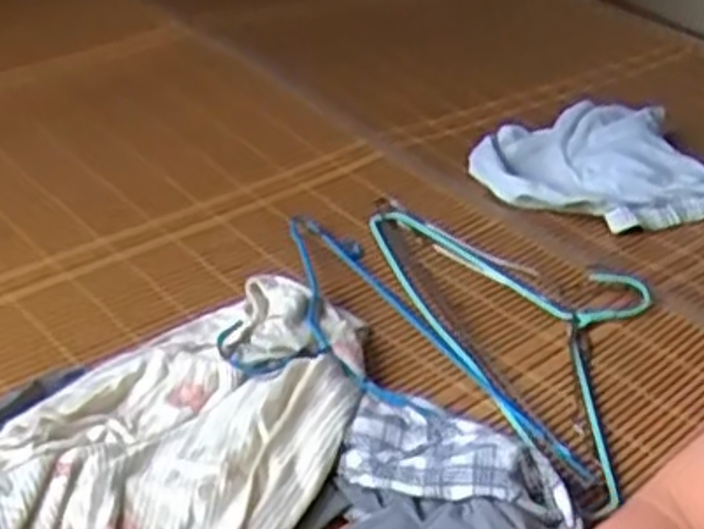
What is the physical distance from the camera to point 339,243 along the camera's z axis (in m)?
0.970

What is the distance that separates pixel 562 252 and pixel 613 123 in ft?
0.810

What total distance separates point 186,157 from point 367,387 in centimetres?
36.5

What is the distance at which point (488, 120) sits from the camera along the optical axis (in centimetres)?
123.4

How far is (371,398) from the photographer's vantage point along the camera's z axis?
771mm

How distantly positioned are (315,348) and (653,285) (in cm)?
33.8

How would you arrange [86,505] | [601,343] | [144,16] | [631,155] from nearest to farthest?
[86,505]
[601,343]
[631,155]
[144,16]

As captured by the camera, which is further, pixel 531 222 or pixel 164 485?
pixel 531 222

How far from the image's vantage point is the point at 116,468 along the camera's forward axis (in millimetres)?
694

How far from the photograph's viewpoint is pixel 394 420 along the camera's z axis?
29.51 inches

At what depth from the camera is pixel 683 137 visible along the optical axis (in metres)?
1.198

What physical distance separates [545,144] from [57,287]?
1.789 feet

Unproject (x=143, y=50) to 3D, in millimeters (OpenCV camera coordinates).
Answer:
(-243, -250, 1210)

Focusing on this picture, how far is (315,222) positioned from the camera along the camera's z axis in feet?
3.219

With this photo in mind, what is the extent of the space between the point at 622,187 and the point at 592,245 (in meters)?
0.099

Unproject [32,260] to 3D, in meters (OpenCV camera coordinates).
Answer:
(-0.275, -0.003, 0.899)

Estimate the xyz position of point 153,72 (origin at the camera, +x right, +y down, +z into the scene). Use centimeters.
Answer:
(-21.6, -20.8, 113.2)

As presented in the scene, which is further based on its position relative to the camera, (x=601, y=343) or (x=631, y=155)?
(x=631, y=155)

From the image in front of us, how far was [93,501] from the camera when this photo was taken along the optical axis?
672mm

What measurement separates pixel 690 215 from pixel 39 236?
0.641 m

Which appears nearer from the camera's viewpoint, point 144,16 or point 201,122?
point 201,122

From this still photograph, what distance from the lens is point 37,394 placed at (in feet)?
2.482

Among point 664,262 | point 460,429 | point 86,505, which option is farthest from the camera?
point 664,262
